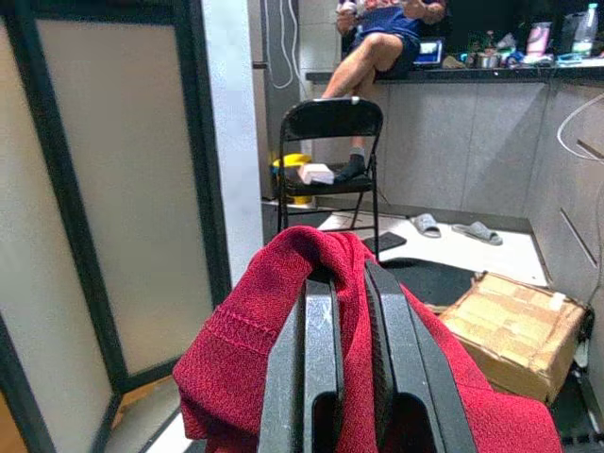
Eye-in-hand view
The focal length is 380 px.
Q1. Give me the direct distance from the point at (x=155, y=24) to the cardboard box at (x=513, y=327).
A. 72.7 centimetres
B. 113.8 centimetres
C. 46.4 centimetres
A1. B. 113.8 centimetres

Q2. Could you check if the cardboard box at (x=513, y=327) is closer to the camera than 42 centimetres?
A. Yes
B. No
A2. B. No

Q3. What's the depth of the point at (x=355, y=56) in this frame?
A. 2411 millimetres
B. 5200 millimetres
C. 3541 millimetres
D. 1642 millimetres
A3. D. 1642 millimetres

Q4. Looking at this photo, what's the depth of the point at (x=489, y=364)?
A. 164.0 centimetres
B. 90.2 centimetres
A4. B. 90.2 centimetres

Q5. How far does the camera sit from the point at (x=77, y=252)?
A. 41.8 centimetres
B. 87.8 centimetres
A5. B. 87.8 centimetres

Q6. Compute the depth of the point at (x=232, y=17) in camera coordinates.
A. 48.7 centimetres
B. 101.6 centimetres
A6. B. 101.6 centimetres

